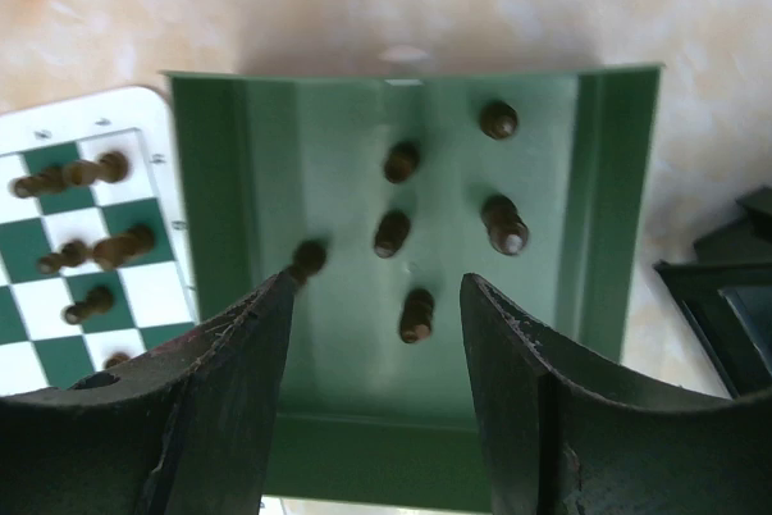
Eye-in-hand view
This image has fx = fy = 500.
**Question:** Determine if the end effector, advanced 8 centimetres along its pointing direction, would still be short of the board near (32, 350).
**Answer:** no

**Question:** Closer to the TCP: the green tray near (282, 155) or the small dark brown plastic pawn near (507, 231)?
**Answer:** small dark brown plastic pawn

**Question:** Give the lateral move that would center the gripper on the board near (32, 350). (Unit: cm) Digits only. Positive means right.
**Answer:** -22.4

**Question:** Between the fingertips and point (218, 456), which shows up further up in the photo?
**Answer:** the fingertips

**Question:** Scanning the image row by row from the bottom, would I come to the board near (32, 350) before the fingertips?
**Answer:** yes

